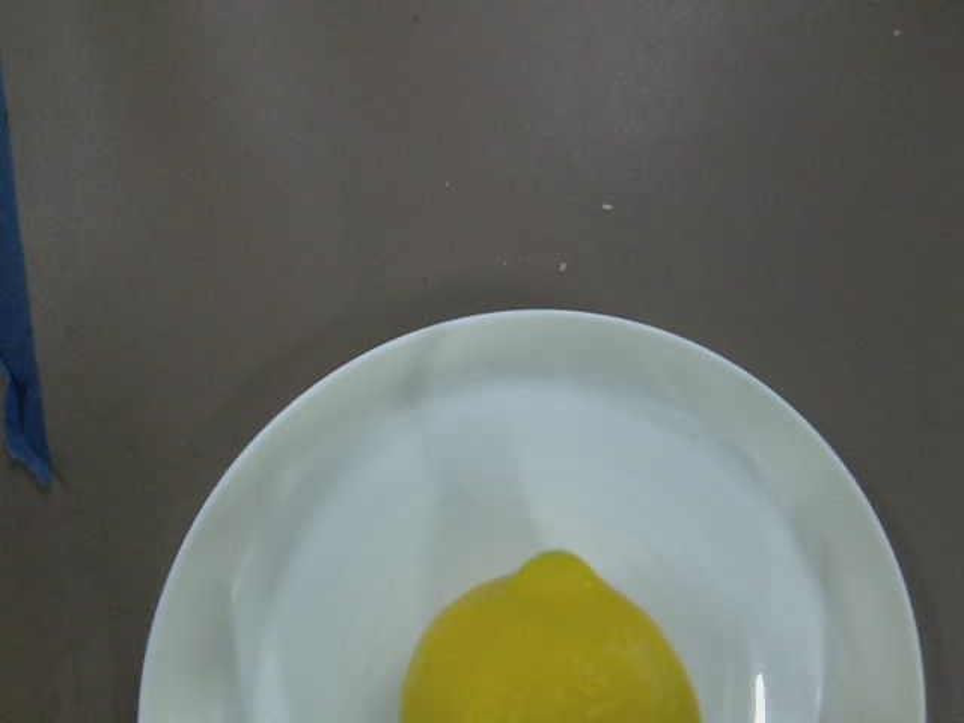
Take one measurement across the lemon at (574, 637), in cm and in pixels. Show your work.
Physical span ≈ 5.8 cm
Edges: (424, 637), (663, 637)
Span in pixels = 663 - 424 = 239 px
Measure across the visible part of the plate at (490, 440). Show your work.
Physical span ≈ 17.0 cm
Edges: (198, 516), (874, 516)
Span in pixels = 874 - 198 = 676 px
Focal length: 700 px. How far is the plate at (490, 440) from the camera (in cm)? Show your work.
Distance from the camera = focal length * physical span / span in pixels = 700 * 17.0 / 676 = 17.6 cm
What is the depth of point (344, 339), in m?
0.191
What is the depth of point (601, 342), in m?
0.183
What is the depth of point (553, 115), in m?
0.205
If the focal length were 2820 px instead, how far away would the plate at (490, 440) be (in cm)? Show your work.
Distance from the camera = focal length * physical span / span in pixels = 2820 * 17.0 / 676 = 70.9 cm
